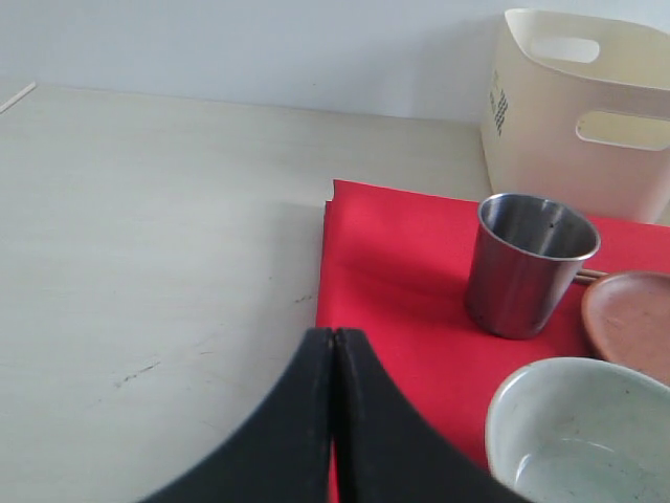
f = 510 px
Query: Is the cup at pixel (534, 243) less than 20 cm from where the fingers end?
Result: no
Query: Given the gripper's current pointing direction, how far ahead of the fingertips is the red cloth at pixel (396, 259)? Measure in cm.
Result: 26.9 cm forward.
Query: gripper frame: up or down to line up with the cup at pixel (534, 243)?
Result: It's down in the gripper's frame.
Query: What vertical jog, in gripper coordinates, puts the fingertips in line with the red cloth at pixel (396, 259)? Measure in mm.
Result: It's 93 mm down in the gripper's frame.
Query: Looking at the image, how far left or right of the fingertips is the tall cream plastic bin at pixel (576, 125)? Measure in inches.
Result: Approximately 7.8 in to the right.
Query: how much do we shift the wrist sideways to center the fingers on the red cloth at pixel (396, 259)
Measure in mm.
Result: 48 mm to the right, more or less.
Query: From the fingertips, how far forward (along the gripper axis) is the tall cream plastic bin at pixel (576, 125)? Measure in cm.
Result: I'd say 33.0 cm.
